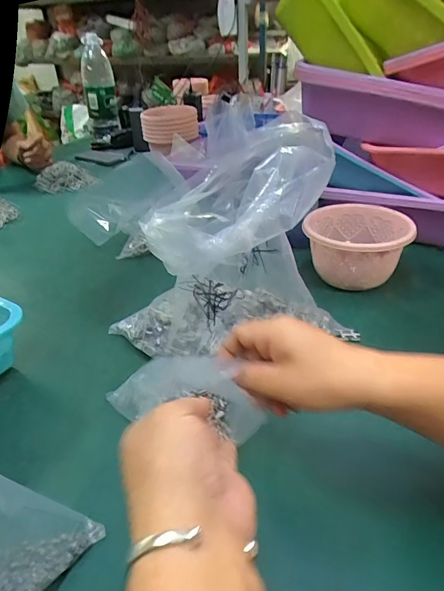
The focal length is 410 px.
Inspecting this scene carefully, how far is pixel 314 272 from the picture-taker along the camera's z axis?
0.64 m

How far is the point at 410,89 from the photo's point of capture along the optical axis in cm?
55.3

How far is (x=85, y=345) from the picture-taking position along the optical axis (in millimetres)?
537

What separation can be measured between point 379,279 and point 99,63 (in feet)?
4.18

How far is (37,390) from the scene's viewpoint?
472 millimetres

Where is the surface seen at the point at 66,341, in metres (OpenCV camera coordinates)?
(-0.208, 0.062, 0.551)

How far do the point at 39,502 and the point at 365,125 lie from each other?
626mm

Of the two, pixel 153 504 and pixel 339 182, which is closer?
pixel 153 504

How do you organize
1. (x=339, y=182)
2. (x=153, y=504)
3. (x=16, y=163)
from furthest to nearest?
(x=16, y=163) → (x=339, y=182) → (x=153, y=504)

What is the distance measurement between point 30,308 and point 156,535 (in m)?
0.53

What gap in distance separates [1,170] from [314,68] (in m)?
1.07

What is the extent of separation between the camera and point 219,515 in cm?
18.6

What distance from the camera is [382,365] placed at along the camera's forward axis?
28.0 centimetres

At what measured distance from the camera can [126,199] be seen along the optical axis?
2.333 feet

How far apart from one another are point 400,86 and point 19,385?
617mm

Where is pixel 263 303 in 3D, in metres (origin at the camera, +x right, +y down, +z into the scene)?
(0.053, 0.010, 0.525)

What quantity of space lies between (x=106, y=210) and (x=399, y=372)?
1.972ft

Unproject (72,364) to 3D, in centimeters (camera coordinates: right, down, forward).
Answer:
(-18.4, 8.5, 50.6)

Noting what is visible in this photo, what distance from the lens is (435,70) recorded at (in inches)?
20.56

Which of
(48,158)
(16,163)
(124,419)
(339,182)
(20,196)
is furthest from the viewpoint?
(16,163)

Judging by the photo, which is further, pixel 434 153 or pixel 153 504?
pixel 434 153

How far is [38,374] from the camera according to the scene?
492 mm

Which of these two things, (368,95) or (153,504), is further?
(368,95)
